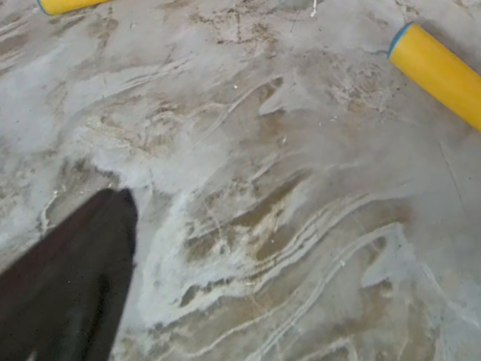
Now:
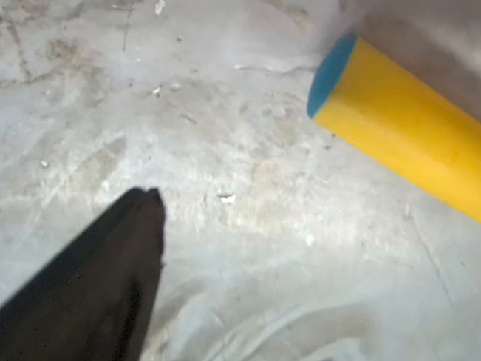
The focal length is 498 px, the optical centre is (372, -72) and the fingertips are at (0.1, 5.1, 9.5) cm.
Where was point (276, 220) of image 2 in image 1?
[359, 136]
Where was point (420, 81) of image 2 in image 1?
[446, 49]
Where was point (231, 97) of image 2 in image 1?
[343, 62]
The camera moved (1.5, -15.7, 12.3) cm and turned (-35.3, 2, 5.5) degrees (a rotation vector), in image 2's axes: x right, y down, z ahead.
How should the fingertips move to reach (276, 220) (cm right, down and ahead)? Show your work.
Match in image 1: (359, 136)
Lens distortion: small
With the camera's turn undone = (359, 136) rotated by (35.3, -2, -5.5) degrees = (347, -182)
Disparity in y = -182 - 220 = -402 px
Pixels from centre = -182 - (-72) = -110 px
Depth = (focal length * move down - pixels from centre * move ahead) / disparity = (498 * (-15.7) - (-110) * 12.3) / (-402) = (-7818.6 - (-1353)) / (-402) = -6465.6 / (-402) = 16.1 cm
Right of the camera ≈ -3.1 cm
Down from the camera ≈ 8.8 cm
From the fingertips = (right, down, depth) - fingertips = (-3.1, 8.8, 16.1) - (0.1, 5.1, 9.5) = (-3.2, 3.7, 6.6) cm
Is that point where the fingertips would close? no
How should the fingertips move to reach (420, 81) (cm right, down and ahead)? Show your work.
Match in image 1: (446, 49)
Lens distortion: small
With the camera's turn undone = (446, 49) rotated by (35.3, -2, -5.5) degrees = (427, -276)
Disparity in y = -276 - 81 = -357 px
Pixels from centre = -276 - (-72) = -204 px
Depth = (focal length * move down - pixels from centre * move ahead) / disparity = (498 * (-15.7) - (-204) * 12.3) / (-357) = (-7818.6 - (-2509.2)) / (-357) = -5309.4 / (-357) = 14.9 cm
Right of the camera ≈ 1.4 cm
Down from the camera ≈ 4.3 cm
From the fingertips = (right, down, depth) - fingertips = (1.4, 4.3, 14.9) - (0.1, 5.1, 9.5) = (1.3, -0.8, 5.4) cm
Is that point where the fingertips would close? no
